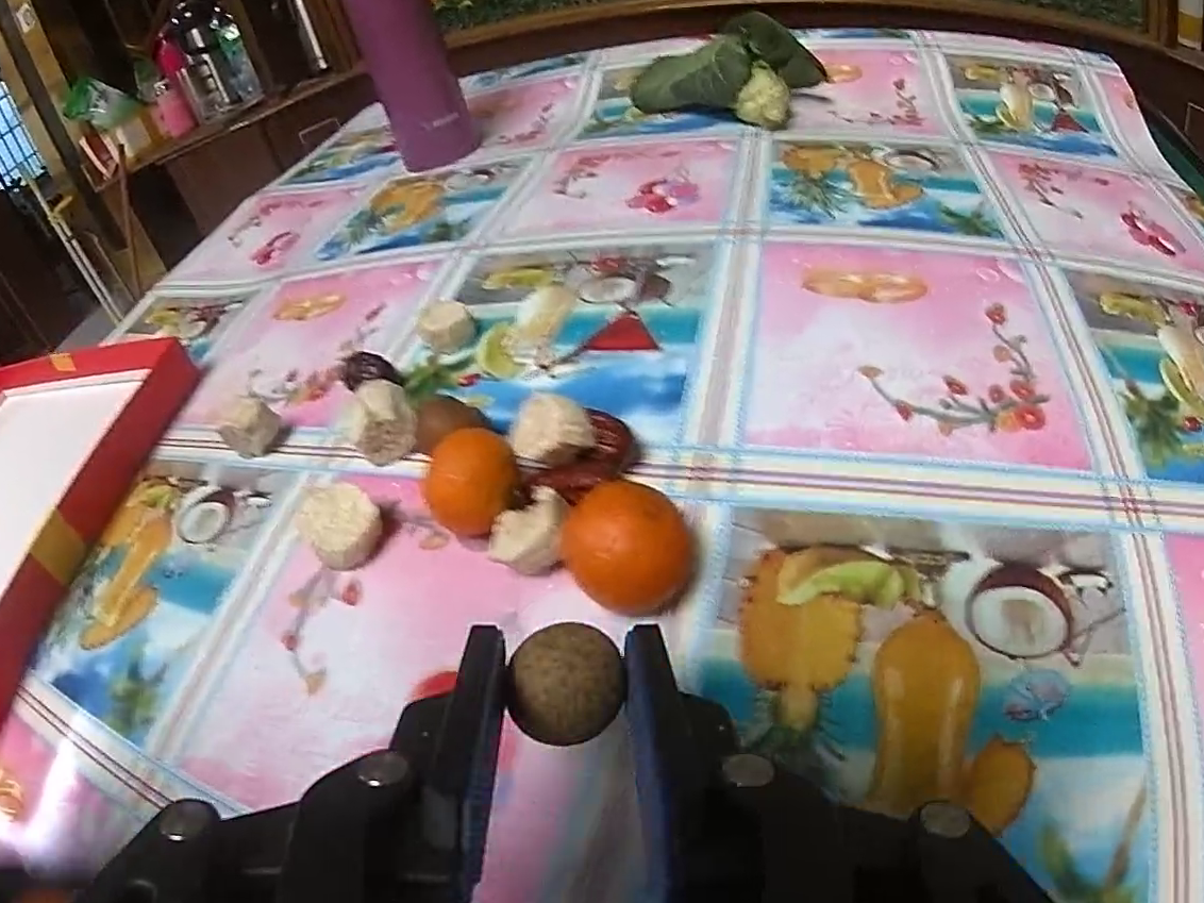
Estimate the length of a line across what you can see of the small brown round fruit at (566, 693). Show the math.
Actual size ≈ 2.3 cm
Edge pixels: (566, 622), (566, 747)
Apparent size = 747 - 622 = 125 px
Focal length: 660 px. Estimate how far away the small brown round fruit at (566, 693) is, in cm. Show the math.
Depth = focal length × actual size / apparent size = 660 × 2.3 / 125 = 12.1 cm
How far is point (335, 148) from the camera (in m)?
0.570
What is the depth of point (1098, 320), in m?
0.199
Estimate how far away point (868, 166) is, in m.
0.318
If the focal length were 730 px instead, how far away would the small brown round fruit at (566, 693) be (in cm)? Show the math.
Depth = focal length × actual size / apparent size = 730 × 2.3 / 125 = 13.4 cm
